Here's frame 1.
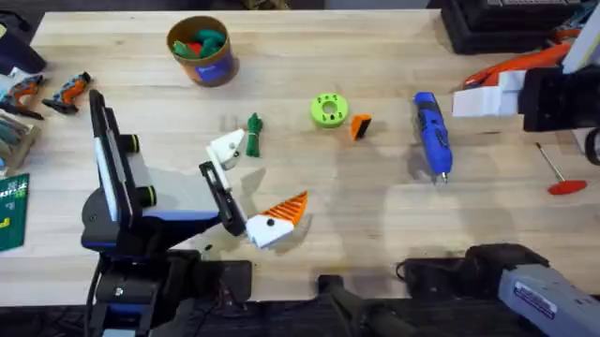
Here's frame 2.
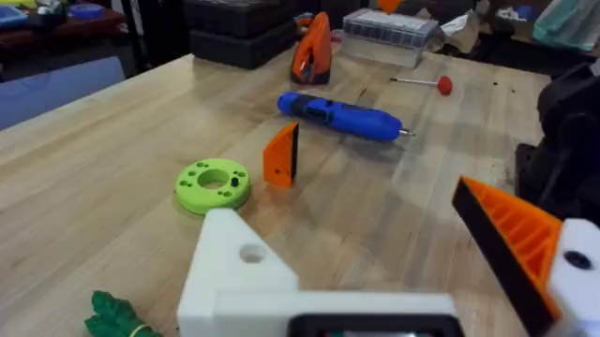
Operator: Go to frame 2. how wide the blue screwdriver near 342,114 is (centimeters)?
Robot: 4.6
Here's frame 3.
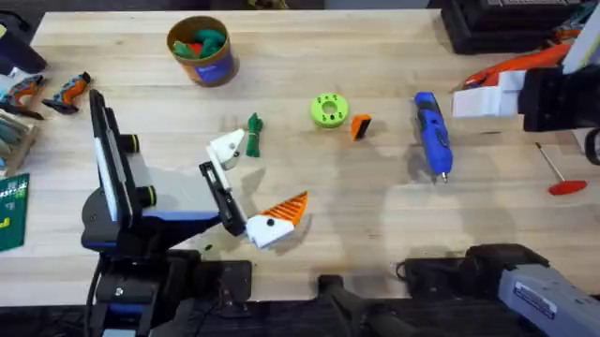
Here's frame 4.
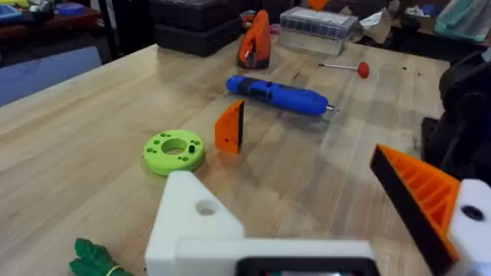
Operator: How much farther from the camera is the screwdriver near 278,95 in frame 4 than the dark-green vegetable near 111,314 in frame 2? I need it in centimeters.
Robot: 26.2
